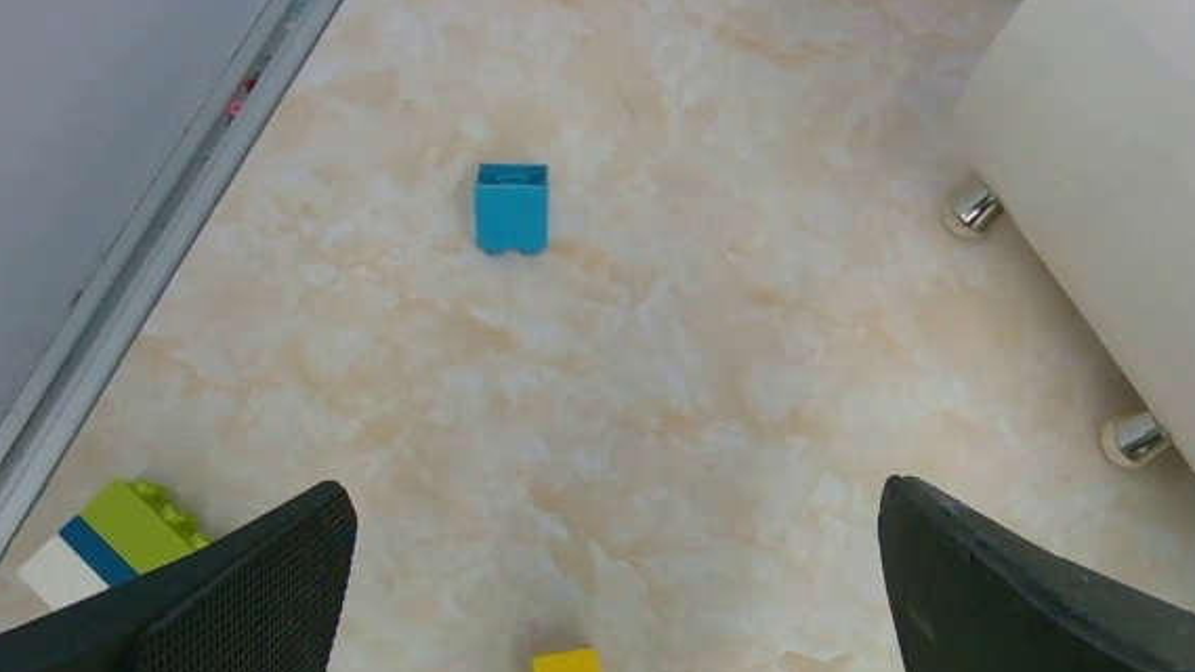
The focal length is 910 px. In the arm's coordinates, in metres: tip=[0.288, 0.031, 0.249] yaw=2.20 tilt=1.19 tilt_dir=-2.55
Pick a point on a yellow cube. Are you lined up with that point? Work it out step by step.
Yellow cube: at (565, 670)
Going straight down, the gripper lands at: (567, 611)
Offset right in the picture ≈ -0.001 m
Offset up in the picture ≈ -0.024 m
Picture right, in the arm's axes = (cos(yaw), sin(yaw)) = (cos(2.20), sin(2.20)) = (-0.589, 0.808)
Picture up, in the arm's axes = (-sin(yaw), cos(yaw)) = (-0.808, -0.589)
Move = offset right × picture right + offset up × picture up = -0.001 × (-0.589, 0.808) + (-0.024) × (-0.808, -0.589) = (0.020, 0.013) m
Target = tip + move = (0.288, 0.031) + (0.020, 0.013) = (0.308, 0.044) m
Distance to move = √(0.020² + 0.013²) = 0.024 m
Lined up (within 0.02 m)? 0.024 ≥ 0.02, so no
